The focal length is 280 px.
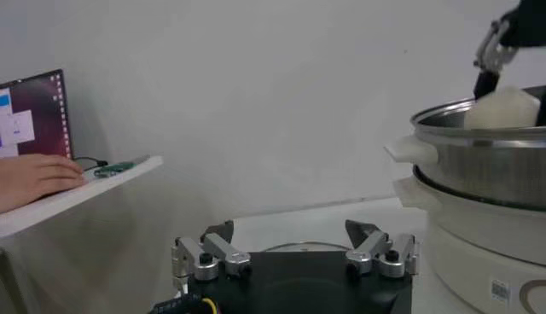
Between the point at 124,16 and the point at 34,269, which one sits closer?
the point at 124,16

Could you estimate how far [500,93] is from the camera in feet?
1.009

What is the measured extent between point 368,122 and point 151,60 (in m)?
0.553

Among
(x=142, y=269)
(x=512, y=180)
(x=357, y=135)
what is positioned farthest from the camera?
(x=142, y=269)

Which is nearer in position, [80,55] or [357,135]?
[357,135]

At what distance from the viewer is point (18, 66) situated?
76.6 centimetres

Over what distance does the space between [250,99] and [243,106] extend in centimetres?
2.4

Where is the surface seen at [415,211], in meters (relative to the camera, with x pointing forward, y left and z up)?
(0.580, -0.290, -0.107)

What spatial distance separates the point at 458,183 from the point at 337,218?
35.4 cm

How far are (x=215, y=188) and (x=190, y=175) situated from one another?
0.076 m

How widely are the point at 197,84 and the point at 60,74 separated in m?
0.335

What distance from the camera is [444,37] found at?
576 millimetres

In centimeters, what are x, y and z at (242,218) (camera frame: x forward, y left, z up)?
(72.7, 8.5, -15.3)

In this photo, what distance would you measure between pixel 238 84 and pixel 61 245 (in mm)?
765

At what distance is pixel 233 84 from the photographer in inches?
26.60

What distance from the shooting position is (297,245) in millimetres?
543

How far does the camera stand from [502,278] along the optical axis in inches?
10.87

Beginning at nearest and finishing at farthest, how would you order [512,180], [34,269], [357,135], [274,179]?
[512,180] < [357,135] < [274,179] < [34,269]

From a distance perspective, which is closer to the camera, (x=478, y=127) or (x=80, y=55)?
(x=478, y=127)

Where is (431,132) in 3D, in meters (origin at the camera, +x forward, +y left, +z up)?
(0.308, -0.172, 0.030)

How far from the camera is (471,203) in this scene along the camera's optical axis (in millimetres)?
277

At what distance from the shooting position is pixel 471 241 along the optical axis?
298 millimetres

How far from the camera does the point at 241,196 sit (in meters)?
0.739
